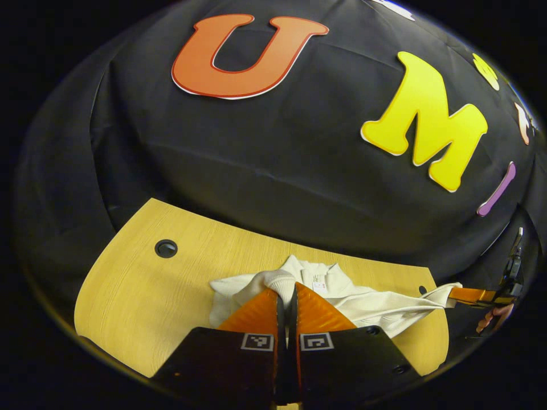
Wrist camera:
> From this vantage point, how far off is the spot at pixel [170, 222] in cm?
Approx. 46.1 cm.
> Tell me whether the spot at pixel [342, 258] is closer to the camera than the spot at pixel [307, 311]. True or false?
False.
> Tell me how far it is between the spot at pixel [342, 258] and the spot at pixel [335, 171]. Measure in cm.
Approx. 34.6 cm.
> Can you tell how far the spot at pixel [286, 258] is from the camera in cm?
Approx. 47.8 cm.
